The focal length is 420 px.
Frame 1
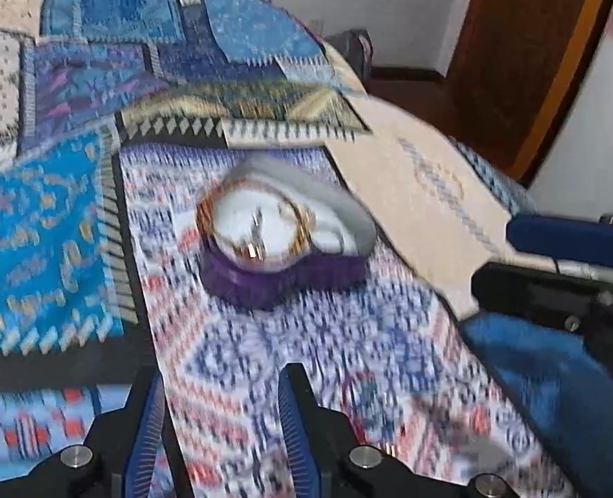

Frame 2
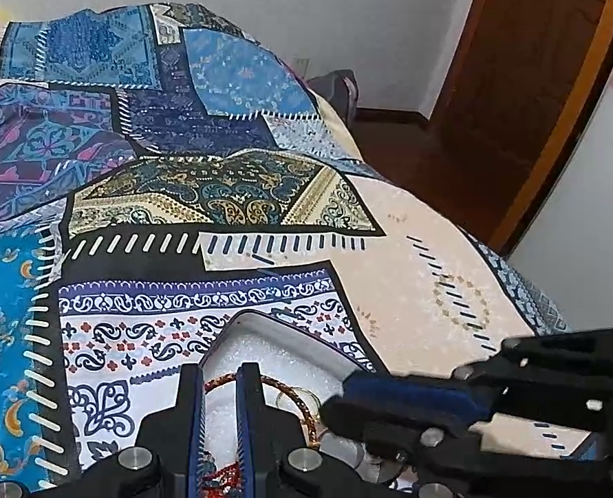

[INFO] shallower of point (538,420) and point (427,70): point (538,420)
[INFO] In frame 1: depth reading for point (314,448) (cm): 8.5
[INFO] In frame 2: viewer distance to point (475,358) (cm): 27.1
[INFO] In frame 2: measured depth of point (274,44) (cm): 154.2
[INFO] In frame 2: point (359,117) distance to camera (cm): 203.2
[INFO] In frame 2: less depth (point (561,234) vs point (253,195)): point (253,195)
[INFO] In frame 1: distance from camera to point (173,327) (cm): 20.7
